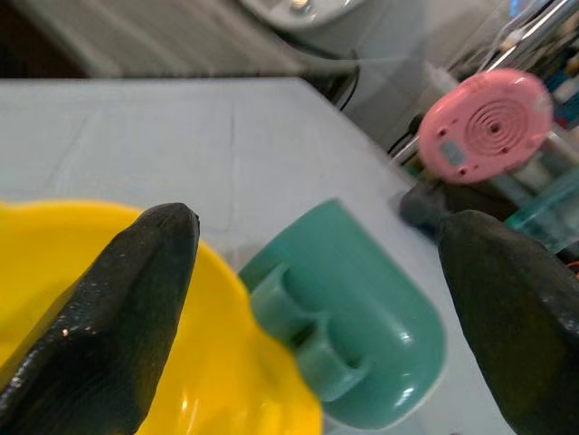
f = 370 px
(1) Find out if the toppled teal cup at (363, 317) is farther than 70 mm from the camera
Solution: Yes.
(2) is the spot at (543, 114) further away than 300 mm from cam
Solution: Yes.
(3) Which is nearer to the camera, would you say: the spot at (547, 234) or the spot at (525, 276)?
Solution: spot at (525, 276)
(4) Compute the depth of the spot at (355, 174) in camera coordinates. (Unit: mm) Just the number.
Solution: 447
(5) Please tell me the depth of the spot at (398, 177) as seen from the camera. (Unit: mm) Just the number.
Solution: 521
